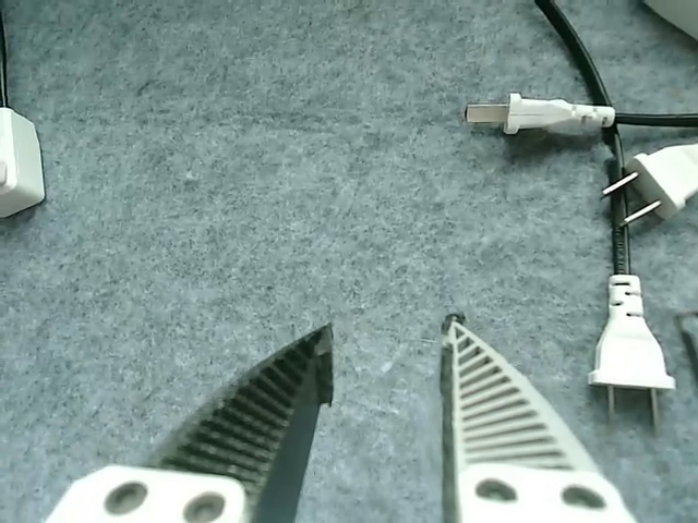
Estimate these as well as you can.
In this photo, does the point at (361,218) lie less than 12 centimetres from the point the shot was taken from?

No.

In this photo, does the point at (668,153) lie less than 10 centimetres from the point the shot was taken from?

No.

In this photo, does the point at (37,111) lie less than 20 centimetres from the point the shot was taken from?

No.

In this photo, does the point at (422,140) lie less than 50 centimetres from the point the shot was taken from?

Yes.

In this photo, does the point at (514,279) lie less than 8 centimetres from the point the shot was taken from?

No.

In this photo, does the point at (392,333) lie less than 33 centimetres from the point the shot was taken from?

Yes.

